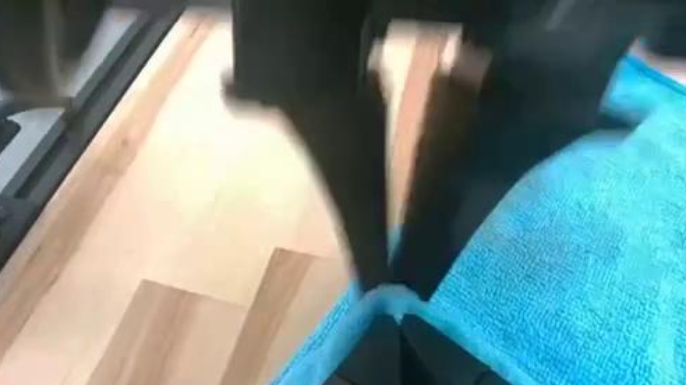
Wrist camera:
**Question:** How far ahead of your fingertips is the blue towel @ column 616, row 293, counting only the way the gripper faces? Tell me briefly.
**Answer:** Close to 5.2 cm.

**Question:** Can you see if the blue towel is left of the fingertips?
**Answer:** No

